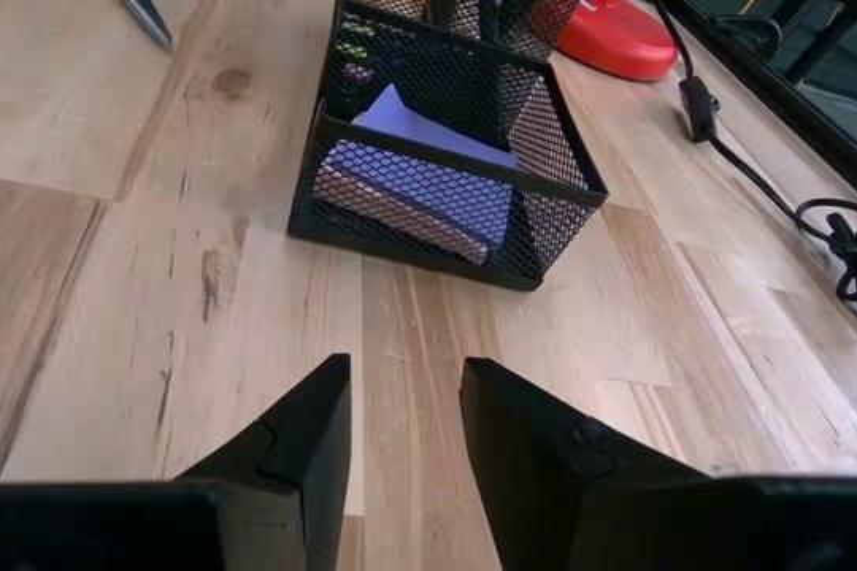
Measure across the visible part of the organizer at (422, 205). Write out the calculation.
Real span ≈ 10.4 cm
Edge pixels: (314, 116), (601, 185)
Span in pixels = √((601 - 314)² + (185 - 116)²) = 295 px
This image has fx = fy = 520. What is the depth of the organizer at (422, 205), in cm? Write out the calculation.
Distance = focal length × real span / span in pixels = 520 × 10.4 / 295 = 18.3 cm
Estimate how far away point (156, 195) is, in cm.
19.1
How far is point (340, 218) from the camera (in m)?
0.201
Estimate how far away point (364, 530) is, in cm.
13.3
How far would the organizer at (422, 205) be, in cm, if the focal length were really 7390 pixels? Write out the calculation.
Distance = focal length × real span / span in pixels = 7390 × 10.4 / 295 = 260.5 cm
